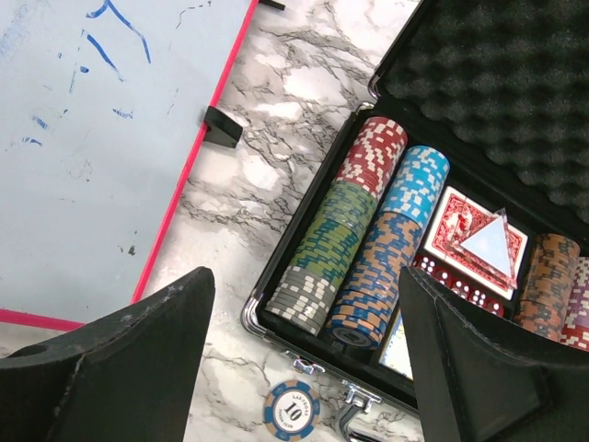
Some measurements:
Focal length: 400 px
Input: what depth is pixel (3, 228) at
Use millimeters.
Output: 195 millimeters, roughly.
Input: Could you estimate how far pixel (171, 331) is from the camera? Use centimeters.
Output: It's roughly 10.8 centimeters from the lens.
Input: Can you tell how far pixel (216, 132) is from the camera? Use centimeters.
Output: Close to 29.9 centimeters.
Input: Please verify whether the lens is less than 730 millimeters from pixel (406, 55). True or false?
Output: true
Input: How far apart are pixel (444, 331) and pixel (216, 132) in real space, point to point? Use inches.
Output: 9.6 inches
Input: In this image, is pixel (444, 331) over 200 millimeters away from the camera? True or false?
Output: false
